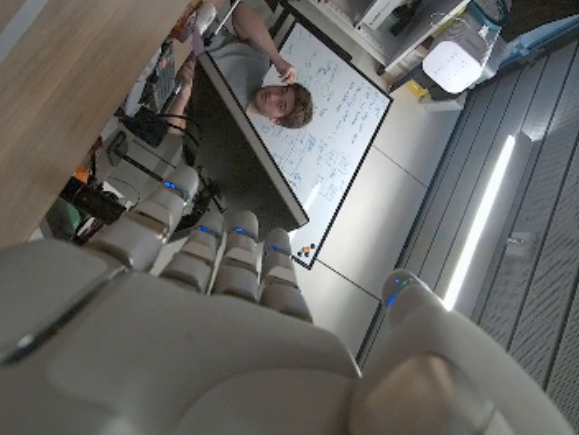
greater camera distance (the spot at (361, 325), the spot at (35, 93)):
the spot at (361, 325)
camera proximity the spot at (323, 147) vs the spot at (234, 363):
the spot at (234, 363)
true distance the spot at (285, 38) to the spot at (380, 200):
1.2 metres
the spot at (505, 159) distance to camera:
1.9 metres
camera range to the spot at (380, 200):
2.6 metres
the spot at (285, 38) distance from lens:
2.2 metres
